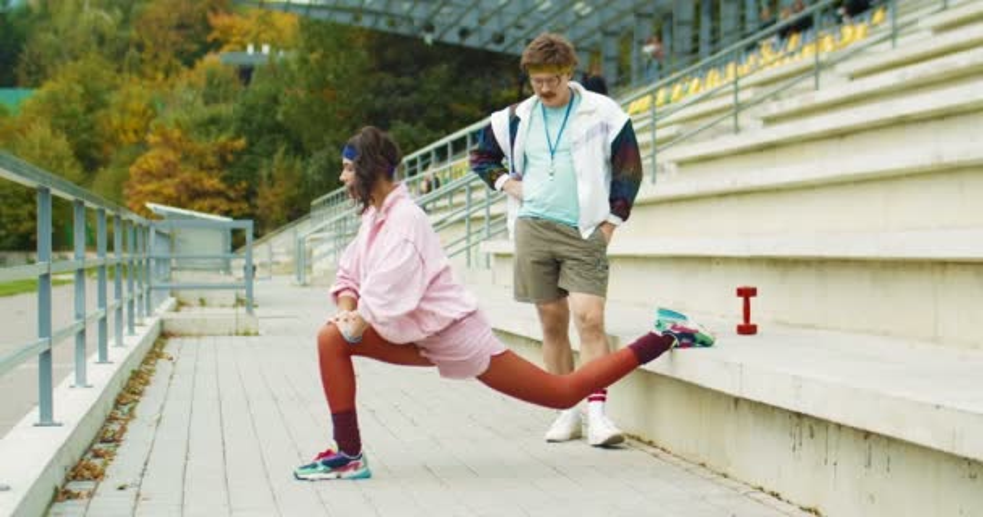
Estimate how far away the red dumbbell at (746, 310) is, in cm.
679.3
